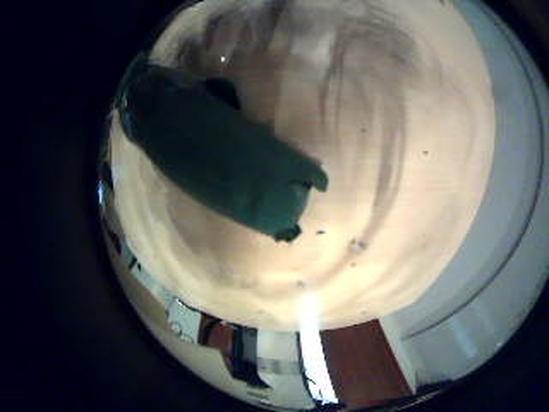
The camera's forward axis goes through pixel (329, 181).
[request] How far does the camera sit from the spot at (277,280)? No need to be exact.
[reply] 8 cm
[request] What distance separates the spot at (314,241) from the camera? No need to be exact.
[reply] 7 cm
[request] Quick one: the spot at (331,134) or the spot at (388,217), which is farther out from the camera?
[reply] the spot at (388,217)
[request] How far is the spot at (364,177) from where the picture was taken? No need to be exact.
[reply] 6 cm
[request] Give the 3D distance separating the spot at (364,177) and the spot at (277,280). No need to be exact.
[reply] 9 cm
